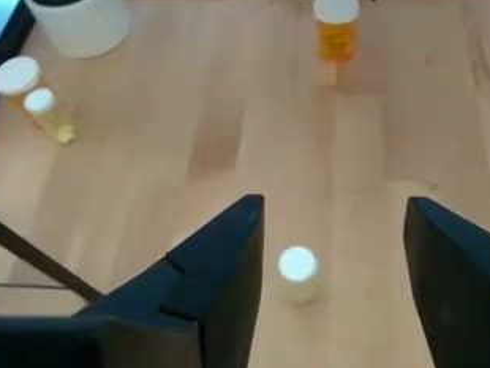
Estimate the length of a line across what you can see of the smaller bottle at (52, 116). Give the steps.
Physical size ≈ 6.4 cm
Edges: (31, 91), (72, 139)
Size in the image = √((72 − 31)² + (139 − 91)²) = 63 px
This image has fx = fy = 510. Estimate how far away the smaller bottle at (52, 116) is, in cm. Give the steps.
Distance = focal length × physical size / size in the image = 510 × 6.4 / 63 = 51.8 cm
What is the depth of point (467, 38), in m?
0.563
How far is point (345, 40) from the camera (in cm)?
52.8
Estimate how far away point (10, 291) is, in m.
0.391
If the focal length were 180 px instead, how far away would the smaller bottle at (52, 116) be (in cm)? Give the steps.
Distance = focal length × physical size / size in the image = 180 × 6.4 / 63 = 18.3 cm
